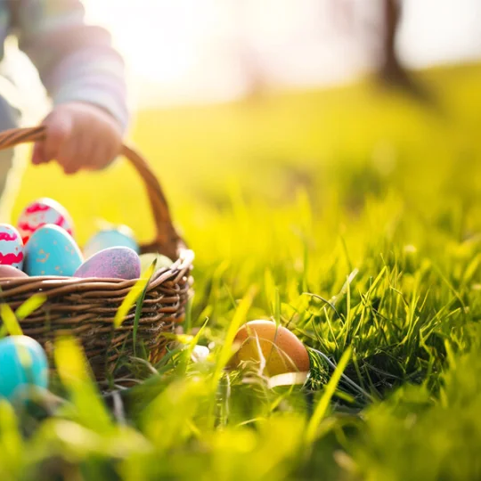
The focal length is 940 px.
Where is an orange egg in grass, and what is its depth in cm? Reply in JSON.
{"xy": [270, 348], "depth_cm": 68.0}
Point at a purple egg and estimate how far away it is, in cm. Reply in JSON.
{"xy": [111, 264], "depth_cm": 70.9}
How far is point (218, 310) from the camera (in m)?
0.826
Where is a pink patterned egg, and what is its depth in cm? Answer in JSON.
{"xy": [1, 250], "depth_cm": 73.5}
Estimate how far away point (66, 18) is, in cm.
94.4
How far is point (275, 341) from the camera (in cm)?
67.8
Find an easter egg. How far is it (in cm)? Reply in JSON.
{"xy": [6, 370], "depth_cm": 57.2}
